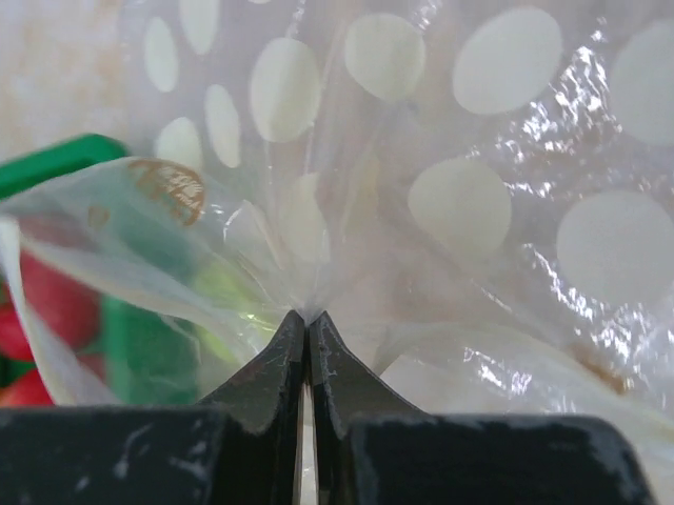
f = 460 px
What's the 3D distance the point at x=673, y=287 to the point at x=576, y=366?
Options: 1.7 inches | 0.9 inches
1.7 inches

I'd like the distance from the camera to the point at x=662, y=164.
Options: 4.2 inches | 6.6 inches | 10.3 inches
6.6 inches

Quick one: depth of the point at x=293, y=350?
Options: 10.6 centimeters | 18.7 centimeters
10.6 centimeters

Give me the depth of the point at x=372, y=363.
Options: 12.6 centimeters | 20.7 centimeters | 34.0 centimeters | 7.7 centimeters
20.7 centimeters

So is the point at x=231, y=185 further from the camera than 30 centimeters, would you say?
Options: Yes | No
No

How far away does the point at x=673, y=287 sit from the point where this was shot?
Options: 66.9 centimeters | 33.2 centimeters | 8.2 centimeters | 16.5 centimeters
16.5 centimeters

